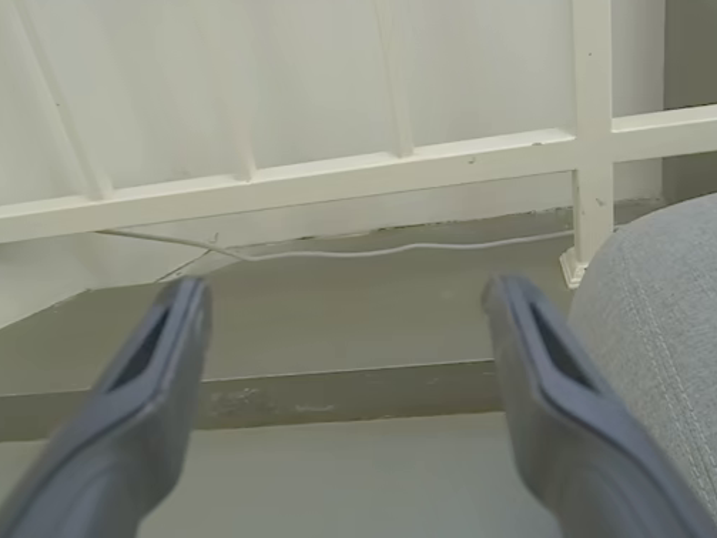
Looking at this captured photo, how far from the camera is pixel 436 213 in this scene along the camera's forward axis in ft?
3.435

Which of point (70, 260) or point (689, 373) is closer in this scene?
point (689, 373)

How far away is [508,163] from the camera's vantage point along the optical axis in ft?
2.525

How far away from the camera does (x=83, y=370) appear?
2.851ft

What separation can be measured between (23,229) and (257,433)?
40.2 cm

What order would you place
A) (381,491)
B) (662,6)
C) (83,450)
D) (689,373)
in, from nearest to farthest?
(83,450)
(689,373)
(381,491)
(662,6)

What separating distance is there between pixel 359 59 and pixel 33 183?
49.5 cm

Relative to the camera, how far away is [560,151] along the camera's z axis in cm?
76.0

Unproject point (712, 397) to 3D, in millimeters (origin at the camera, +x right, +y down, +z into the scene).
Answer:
(154, 56, 313)

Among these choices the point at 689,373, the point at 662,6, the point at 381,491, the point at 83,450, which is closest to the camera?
the point at 83,450

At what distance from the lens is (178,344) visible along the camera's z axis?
3.79 inches

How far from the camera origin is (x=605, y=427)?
3.21 inches

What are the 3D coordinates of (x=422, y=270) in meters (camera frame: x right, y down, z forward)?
(0.085, 0.002, 0.932)

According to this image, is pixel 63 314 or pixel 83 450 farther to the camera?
pixel 63 314

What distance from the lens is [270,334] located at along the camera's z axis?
0.861m

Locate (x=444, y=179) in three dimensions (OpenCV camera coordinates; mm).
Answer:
(95, -100, 783)

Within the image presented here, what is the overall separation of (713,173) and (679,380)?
690 mm

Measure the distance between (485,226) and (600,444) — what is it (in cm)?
94.5

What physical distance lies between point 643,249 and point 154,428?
0.393 meters

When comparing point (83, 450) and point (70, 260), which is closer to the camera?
point (83, 450)

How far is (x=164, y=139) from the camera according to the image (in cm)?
104.3

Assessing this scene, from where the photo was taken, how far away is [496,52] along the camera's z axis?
37.31 inches

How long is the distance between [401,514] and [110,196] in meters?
0.509
